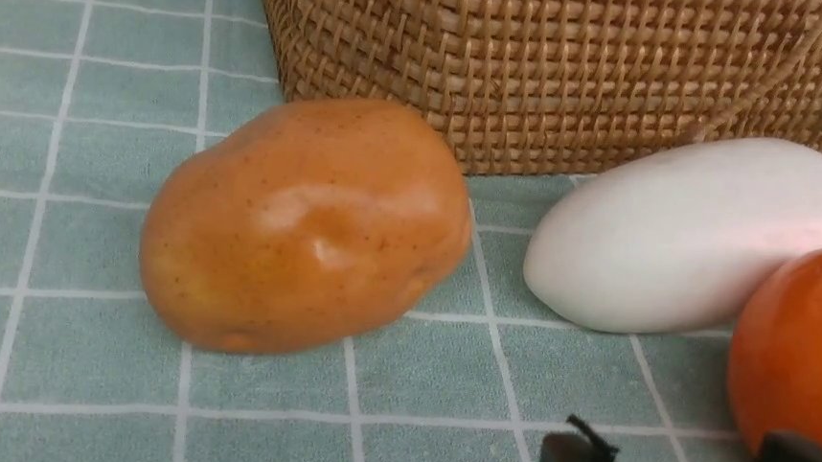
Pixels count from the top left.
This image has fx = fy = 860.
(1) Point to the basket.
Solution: (583, 28)
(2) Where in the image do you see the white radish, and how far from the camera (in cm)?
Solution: (698, 233), 26.0 cm
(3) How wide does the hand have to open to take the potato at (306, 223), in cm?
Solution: 9.1 cm
